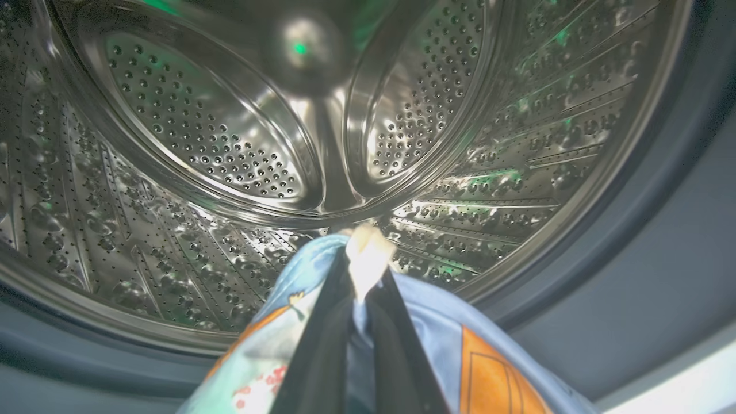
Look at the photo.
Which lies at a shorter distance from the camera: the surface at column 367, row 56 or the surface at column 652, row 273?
the surface at column 652, row 273
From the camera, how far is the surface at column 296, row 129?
39.5cm
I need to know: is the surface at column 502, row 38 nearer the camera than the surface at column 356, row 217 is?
yes
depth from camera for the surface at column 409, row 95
39.1cm
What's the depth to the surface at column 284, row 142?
40.4cm
